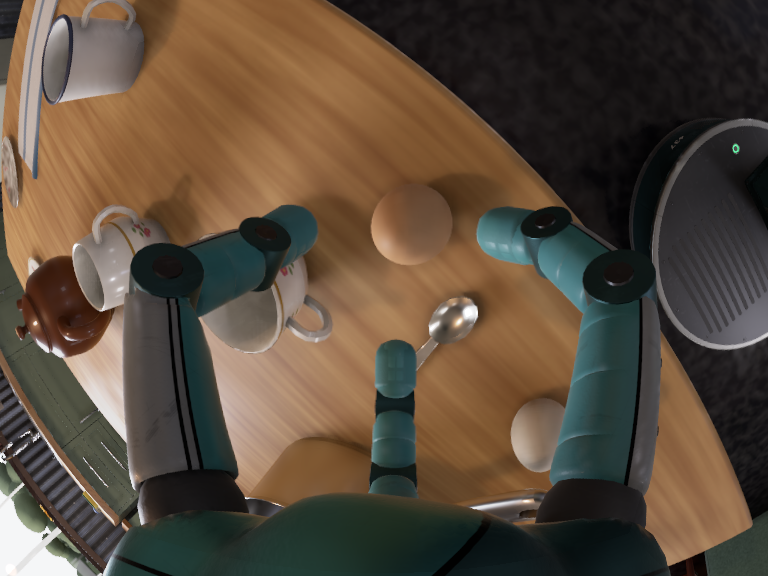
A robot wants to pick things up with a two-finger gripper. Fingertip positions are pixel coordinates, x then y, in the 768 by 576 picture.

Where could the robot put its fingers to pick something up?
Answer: [[379, 174], [455, 265]]

